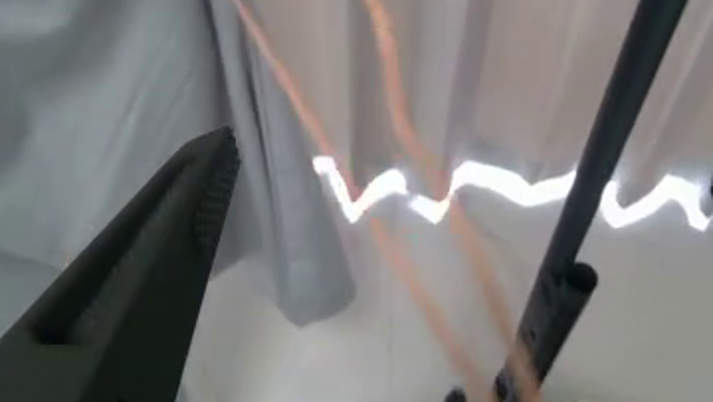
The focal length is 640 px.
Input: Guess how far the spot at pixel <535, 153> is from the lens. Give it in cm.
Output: 127.3 cm from the camera.
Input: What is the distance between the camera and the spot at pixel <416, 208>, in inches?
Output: Maybe 51.0 in.
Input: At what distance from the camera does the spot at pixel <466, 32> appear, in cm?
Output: It's 104.5 cm away.
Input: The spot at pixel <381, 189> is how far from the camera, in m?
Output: The spot at pixel <381, 189> sits about 1.322 m away.
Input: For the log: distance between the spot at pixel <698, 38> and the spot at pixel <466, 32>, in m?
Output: I'd say 0.391 m.
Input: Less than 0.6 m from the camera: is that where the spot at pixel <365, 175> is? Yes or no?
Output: no
